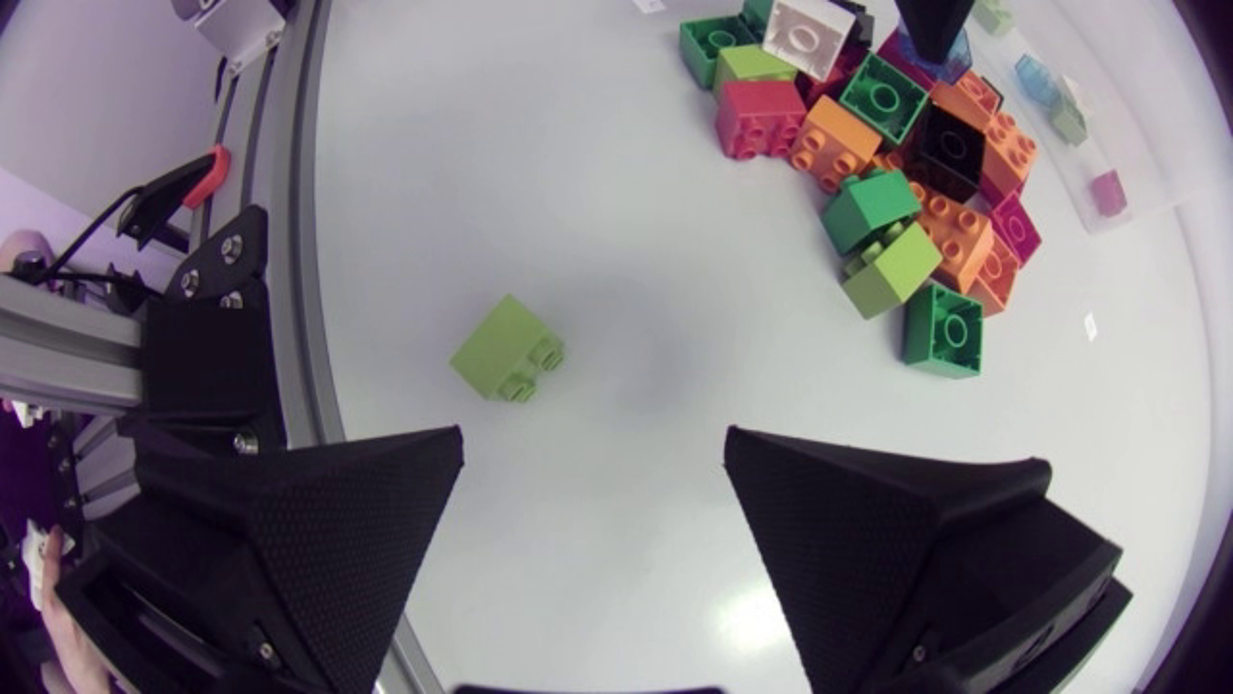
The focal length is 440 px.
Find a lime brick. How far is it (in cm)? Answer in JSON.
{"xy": [892, 266], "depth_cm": 13.3}
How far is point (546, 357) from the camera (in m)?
0.153
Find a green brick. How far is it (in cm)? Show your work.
Location: (511, 347)
Edges: (476, 390), (541, 321)
Size in the image = sqrt((541 - 476)**2 + (390 - 321)**2) = 95 px
Real size ~ 3.1 cm
Distance = focal length * real size / size in the image = 440 * 3.1 / 95 = 14.4 cm
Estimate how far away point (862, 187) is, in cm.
14.0
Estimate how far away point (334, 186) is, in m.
0.202
